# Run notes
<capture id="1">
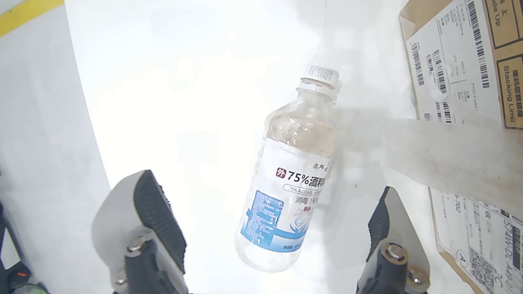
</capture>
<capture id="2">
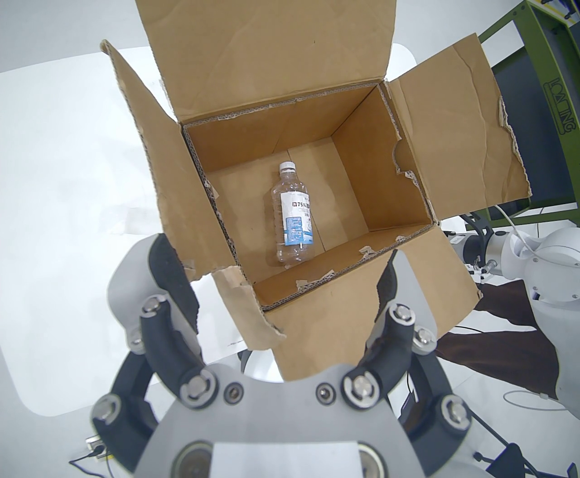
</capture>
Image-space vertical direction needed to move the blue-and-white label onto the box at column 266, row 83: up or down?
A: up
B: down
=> A: up
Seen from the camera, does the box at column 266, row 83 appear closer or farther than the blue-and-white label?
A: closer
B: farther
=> A: closer
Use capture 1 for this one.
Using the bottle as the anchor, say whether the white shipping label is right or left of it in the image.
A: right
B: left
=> A: right
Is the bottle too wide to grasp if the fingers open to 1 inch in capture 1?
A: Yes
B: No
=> A: Yes
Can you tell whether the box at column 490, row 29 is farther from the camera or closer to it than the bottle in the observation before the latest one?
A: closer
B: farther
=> A: closer
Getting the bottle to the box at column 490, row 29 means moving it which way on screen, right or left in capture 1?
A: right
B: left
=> A: right
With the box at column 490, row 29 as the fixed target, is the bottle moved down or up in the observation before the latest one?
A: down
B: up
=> B: up
